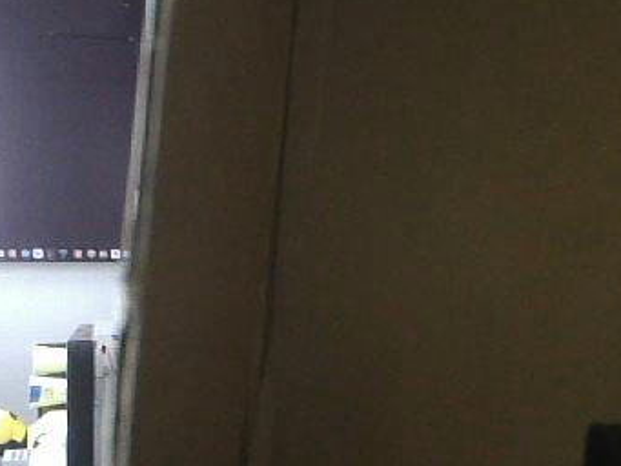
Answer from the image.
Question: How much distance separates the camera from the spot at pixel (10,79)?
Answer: About 4299 mm.

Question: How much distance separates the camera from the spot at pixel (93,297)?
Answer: About 4288 mm.

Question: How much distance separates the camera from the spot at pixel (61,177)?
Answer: About 4288 mm.

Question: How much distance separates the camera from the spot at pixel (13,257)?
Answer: About 4212 mm.

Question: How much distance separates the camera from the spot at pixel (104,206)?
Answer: About 4306 mm.

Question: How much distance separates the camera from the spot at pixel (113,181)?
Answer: About 4329 mm.

